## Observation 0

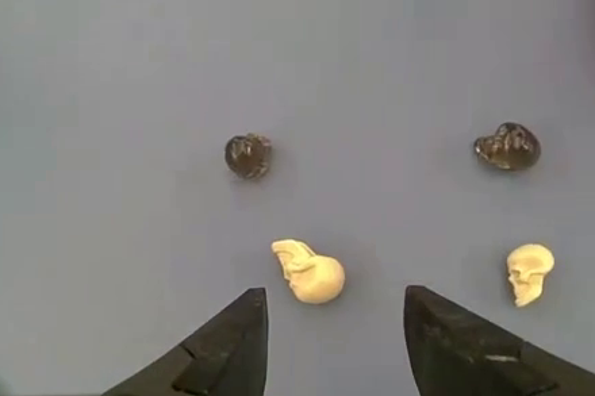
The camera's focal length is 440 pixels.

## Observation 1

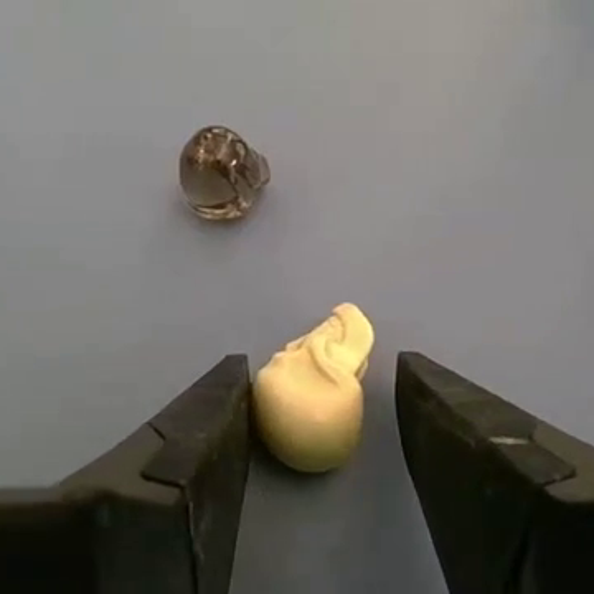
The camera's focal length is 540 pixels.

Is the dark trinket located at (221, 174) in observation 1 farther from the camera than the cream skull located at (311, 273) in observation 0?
no
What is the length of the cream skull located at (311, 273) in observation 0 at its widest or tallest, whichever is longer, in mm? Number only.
29
